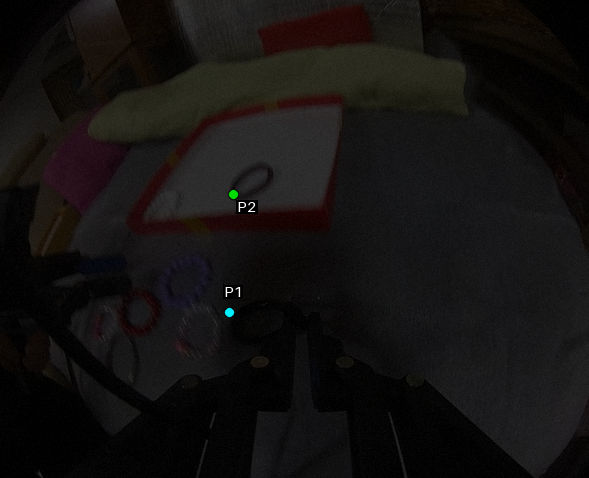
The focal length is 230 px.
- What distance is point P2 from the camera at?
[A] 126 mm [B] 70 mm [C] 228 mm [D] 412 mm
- [C] 228 mm
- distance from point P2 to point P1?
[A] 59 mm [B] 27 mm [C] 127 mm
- [C] 127 mm
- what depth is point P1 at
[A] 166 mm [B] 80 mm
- [A] 166 mm
